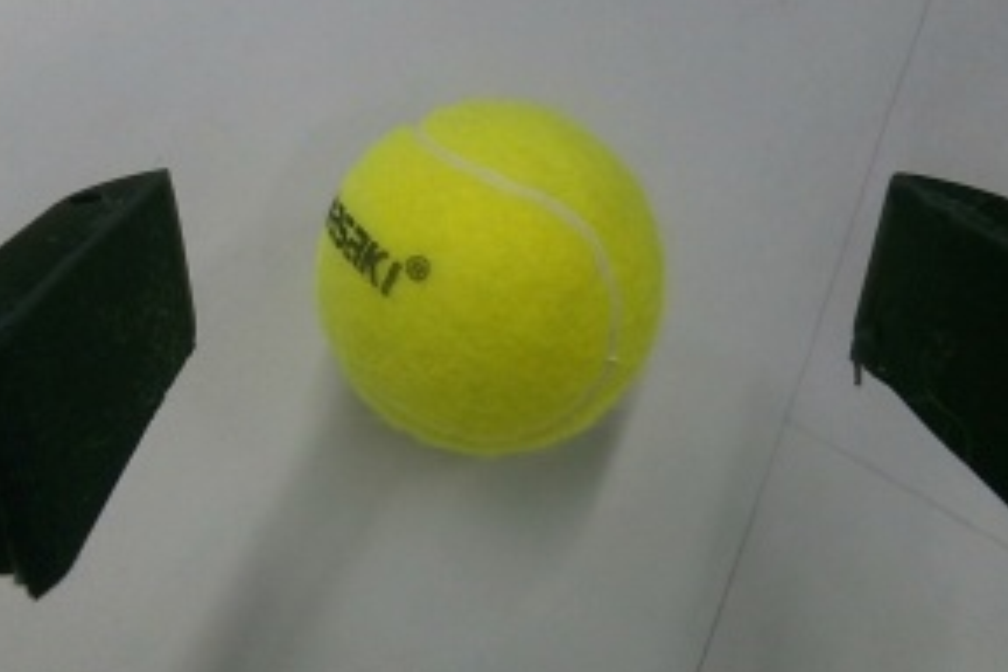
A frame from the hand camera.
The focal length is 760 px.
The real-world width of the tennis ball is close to 61mm.
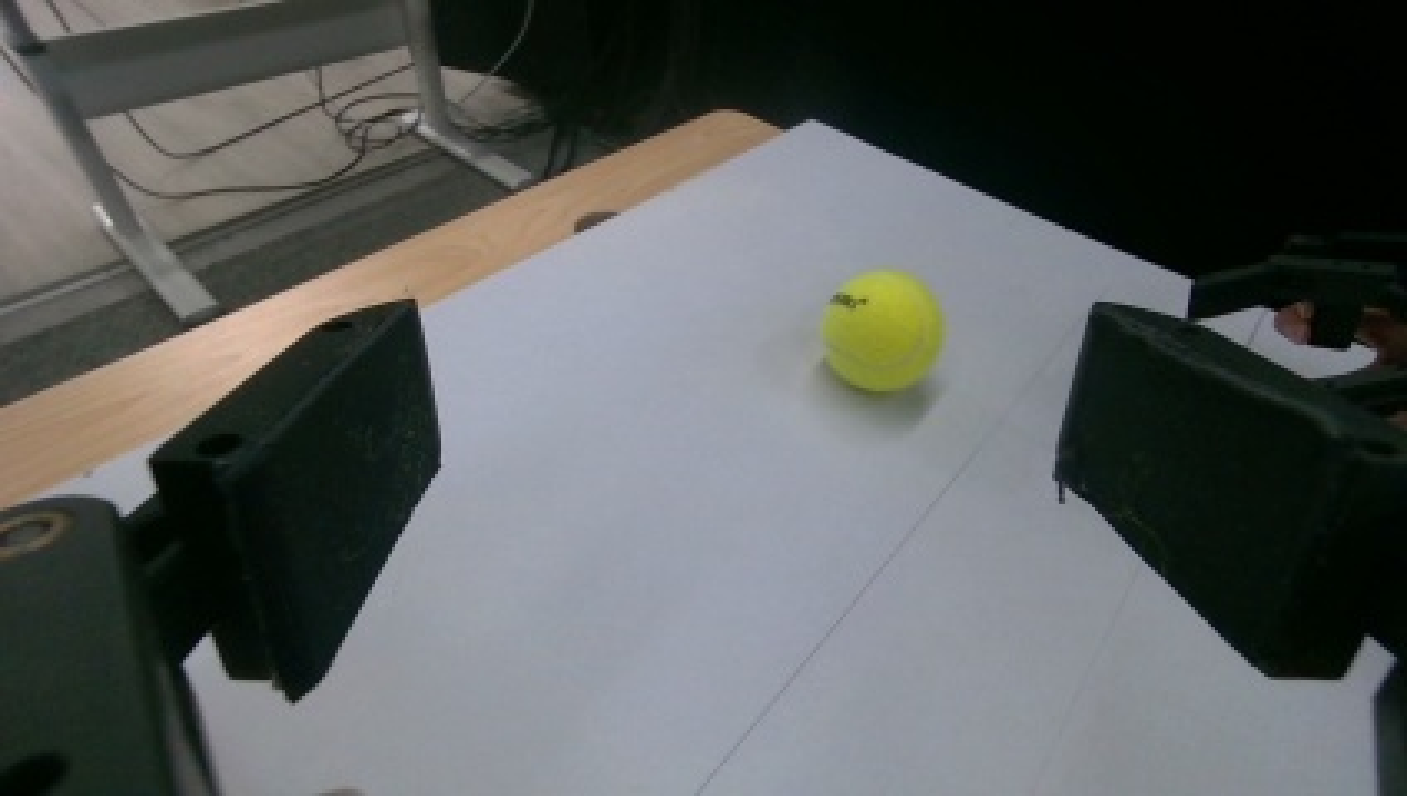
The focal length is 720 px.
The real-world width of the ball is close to 65mm.
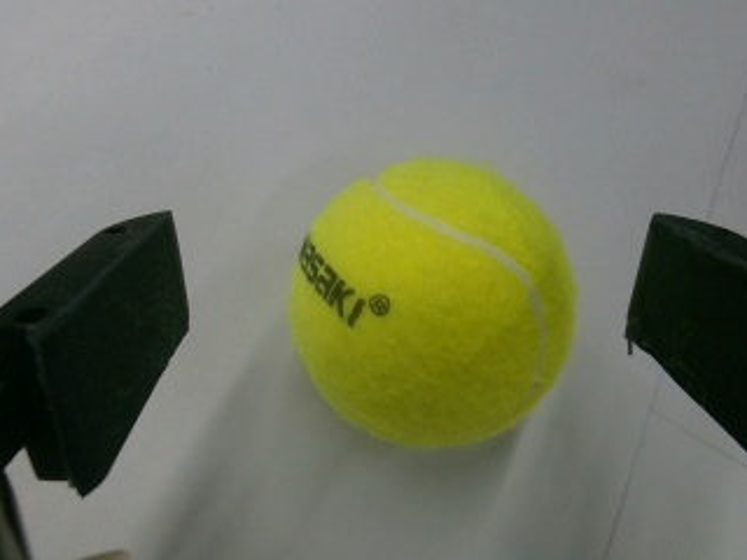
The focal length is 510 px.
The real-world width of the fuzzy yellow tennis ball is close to 59mm.
